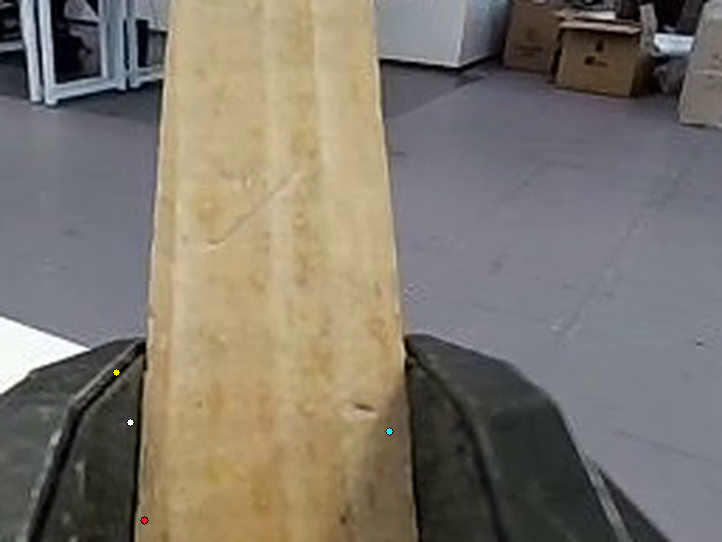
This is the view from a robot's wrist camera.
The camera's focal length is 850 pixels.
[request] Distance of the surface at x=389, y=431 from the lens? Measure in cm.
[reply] It's roughly 8.8 cm from the lens.
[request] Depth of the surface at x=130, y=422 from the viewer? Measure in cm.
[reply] About 8.5 cm.
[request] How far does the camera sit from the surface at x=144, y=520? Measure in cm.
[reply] Estimated at 8.2 cm.
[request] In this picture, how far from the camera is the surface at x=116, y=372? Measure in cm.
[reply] Estimated at 8.4 cm.
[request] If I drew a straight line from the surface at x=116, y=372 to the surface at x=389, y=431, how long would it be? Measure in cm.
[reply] My estimate is 2.9 cm.
